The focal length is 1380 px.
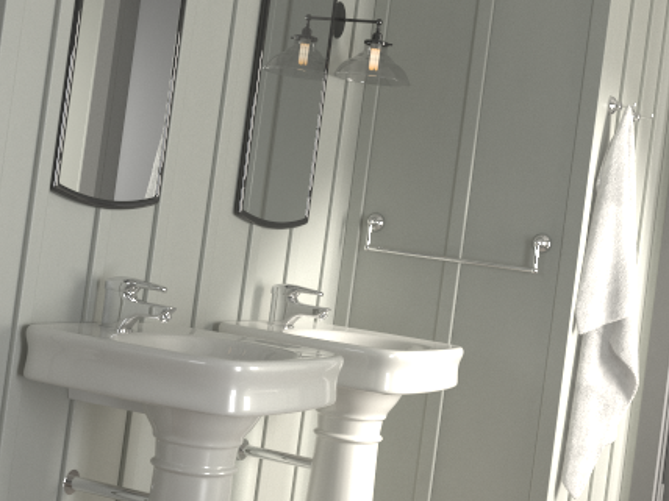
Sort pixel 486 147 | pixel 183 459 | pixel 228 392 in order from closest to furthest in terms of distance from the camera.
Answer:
pixel 228 392 < pixel 183 459 < pixel 486 147

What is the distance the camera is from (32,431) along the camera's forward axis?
9.98ft

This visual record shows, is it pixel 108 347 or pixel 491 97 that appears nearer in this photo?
pixel 108 347

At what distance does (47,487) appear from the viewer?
3121 mm

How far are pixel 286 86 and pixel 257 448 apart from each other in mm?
1017

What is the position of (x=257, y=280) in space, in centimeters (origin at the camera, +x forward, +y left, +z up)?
(388, 22, -8)

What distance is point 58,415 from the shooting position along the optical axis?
10.2ft

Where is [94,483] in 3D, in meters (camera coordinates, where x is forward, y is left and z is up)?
(3.14, 0.54, -0.52)

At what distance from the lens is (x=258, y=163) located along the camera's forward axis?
3768mm

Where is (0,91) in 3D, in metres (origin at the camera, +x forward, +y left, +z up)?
(2.79, 0.67, 0.32)

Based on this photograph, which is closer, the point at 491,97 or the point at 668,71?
the point at 491,97

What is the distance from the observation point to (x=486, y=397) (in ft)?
13.7

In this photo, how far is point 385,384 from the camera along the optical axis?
3.47 m

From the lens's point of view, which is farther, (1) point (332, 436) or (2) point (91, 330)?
(1) point (332, 436)

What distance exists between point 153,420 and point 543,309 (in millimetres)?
1523

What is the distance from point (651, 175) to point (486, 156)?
0.87m

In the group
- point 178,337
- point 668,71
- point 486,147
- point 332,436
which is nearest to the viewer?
point 178,337

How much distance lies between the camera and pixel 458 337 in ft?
13.8

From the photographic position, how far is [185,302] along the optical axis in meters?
3.55

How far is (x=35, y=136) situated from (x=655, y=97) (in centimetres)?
255

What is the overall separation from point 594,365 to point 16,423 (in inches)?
74.8

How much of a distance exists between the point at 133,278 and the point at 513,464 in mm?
1516

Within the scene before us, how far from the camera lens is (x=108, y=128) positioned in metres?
3.12
